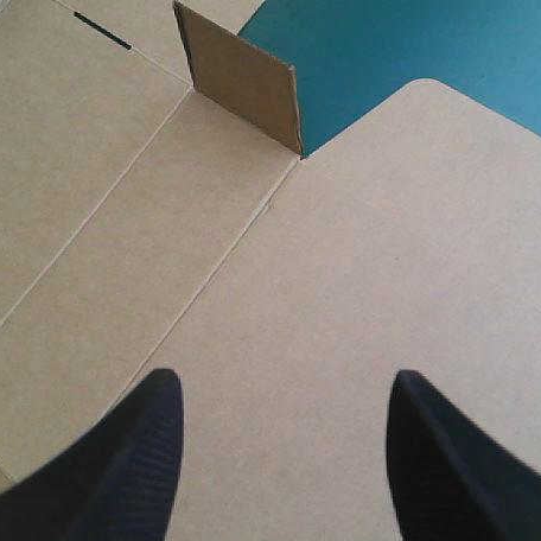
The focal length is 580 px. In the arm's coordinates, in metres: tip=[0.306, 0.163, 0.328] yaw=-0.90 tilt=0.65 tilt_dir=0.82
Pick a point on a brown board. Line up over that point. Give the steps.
Brown board: pixel (236, 74)
Spot straight below the gripper: (318, 421)
Offset right in the picture ≈ -0.050 m
Offset up in the picture ≈ 0.208 m
Picture right, in the arm's axes = (cos(yaw), sin(yaw)) = (cos(-0.90), sin(-0.90)) = (0.622, -0.783)
Picture up, in the arm's axes = (-sin(yaw), cos(yaw)) = (0.783, 0.622)
Move = offset right · picture right + offset up · picture up = -0.050 · (0.622, -0.783) + 0.208 · (0.783, 0.622) = (0.132, 0.169) m
New position = tip + move = (0.306, 0.163) + (0.132, 0.169) = (0.438, 0.332) m
Distance to move = √(0.132² + 0.169²) = 0.214 m
Lined up before the move (within 0.02 m)? 0.214 ≥ 0.02, so no
